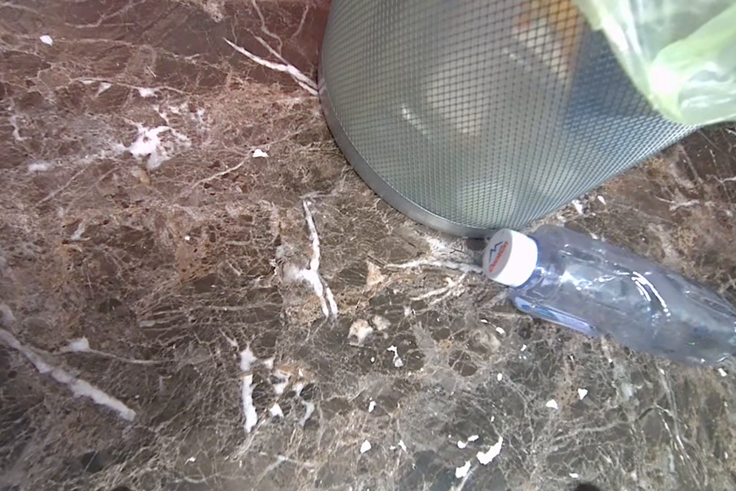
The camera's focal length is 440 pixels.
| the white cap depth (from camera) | 26 cm |
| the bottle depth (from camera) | 26 cm |
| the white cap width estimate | 3 cm |
